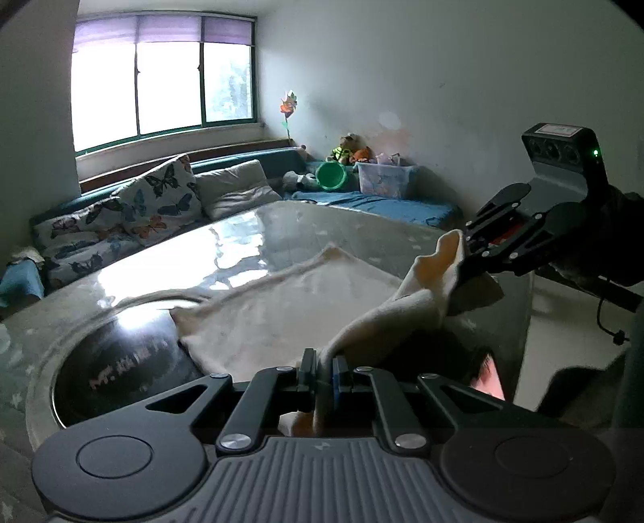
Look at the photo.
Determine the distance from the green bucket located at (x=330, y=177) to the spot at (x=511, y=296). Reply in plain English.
A string stretched from the green bucket located at (x=330, y=177) to the spot at (x=511, y=296) would measure 7.0 ft.

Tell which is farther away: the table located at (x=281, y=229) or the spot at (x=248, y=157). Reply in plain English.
From the camera's viewpoint, the farther of the table located at (x=281, y=229) and the spot at (x=248, y=157) is the spot at (x=248, y=157).

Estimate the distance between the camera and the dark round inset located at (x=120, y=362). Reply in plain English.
The depth at the dark round inset located at (x=120, y=362) is 0.9 ft.

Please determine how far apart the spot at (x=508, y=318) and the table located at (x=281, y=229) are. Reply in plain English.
The actual distance between the spot at (x=508, y=318) and the table located at (x=281, y=229) is close to 1.6 ft.

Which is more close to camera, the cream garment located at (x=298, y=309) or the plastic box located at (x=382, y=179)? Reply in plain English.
Of the two, the cream garment located at (x=298, y=309) and the plastic box located at (x=382, y=179), the one nearest the camera is the cream garment.

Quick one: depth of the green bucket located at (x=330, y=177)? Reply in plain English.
Measured from the camera, the green bucket located at (x=330, y=177) is 7.6 ft away.

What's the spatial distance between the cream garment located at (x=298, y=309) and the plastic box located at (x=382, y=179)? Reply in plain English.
The distance of the cream garment located at (x=298, y=309) from the plastic box located at (x=382, y=179) is about 6.3 ft.

